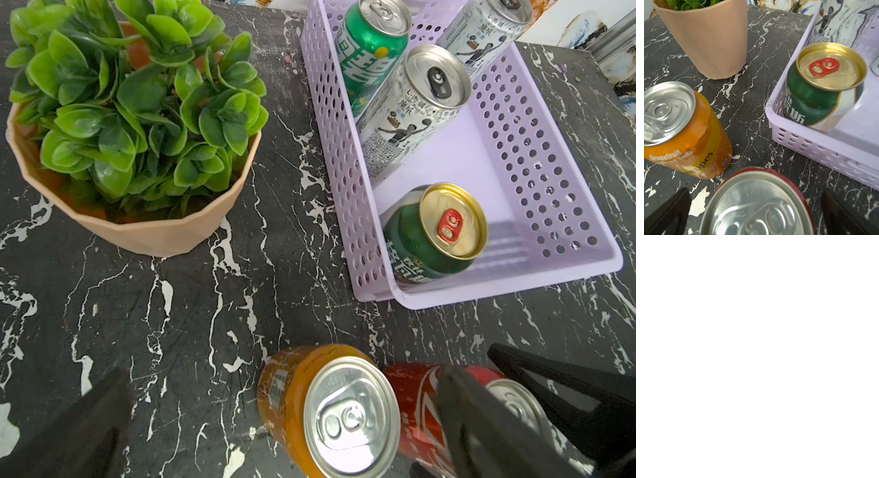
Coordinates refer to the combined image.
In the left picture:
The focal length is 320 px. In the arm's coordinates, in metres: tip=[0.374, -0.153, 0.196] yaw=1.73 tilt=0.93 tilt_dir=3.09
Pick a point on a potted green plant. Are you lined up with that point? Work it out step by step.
Potted green plant: at (135, 123)
Spot straight below the gripper: (229, 369)
Gap right in the picture: about -0.068 m
Gap up in the picture: about 0.107 m
Picture right, in the arm's axes = (cos(yaw), sin(yaw)) = (cos(1.73), sin(1.73)) = (-0.159, 0.987)
Picture up, in the arm's axes = (-sin(yaw), cos(yaw)) = (-0.987, -0.159)
Move = gap right * picture right + gap up * picture up = -0.068 * (-0.159, 0.987) + 0.107 * (-0.987, -0.159) = (-0.095, -0.084) m
New position = tip + move = (0.374, -0.153) + (-0.095, -0.084) = (0.279, -0.237) m
Distance to move = sqrt((-0.095)^2 + (-0.084)^2) = 0.127 m
Lined up (within 0.02 m)? 0.127 >= 0.02, so no
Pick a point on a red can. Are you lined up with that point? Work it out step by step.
Red can: at (415, 409)
Spot straight below the gripper: (229, 369)
Gap right in the picture: about 0.120 m
Gap up in the picture: about -0.023 m
Picture right, in the arm's axes = (cos(yaw), sin(yaw)) = (cos(1.73), sin(1.73)) = (-0.159, 0.987)
Picture up, in the arm's axes = (-sin(yaw), cos(yaw)) = (-0.987, -0.159)
Move = gap right * picture right + gap up * picture up = 0.120 * (-0.159, 0.987) + (-0.023) * (-0.987, -0.159) = (0.004, 0.122) m
New position = tip + move = (0.374, -0.153) + (0.004, 0.122) = (0.378, -0.031) m
Distance to move = sqrt(0.004^2 + 0.122^2) = 0.122 m
Lined up (within 0.02 m)? 0.122 >= 0.02, so no
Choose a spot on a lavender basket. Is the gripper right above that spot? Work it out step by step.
Lavender basket: at (498, 157)
Spot straight below the gripper: (229, 369)
Gap right in the picture: about 0.325 m
Gap up in the picture: about 0.227 m
Picture right, in the arm's axes = (cos(yaw), sin(yaw)) = (cos(1.73), sin(1.73)) = (-0.159, 0.987)
Picture up, in the arm's axes = (-sin(yaw), cos(yaw)) = (-0.987, -0.159)
Move = gap right * picture right + gap up * picture up = 0.325 * (-0.159, 0.987) + 0.227 * (-0.987, -0.159) = (-0.276, 0.285) m
New position = tip + move = (0.374, -0.153) + (-0.276, 0.285) = (0.098, 0.132) m
Distance to move = sqrt((-0.276)^2 + 0.285^2) = 0.397 m
Lined up (within 0.02 m)? 0.397 >= 0.02, so no
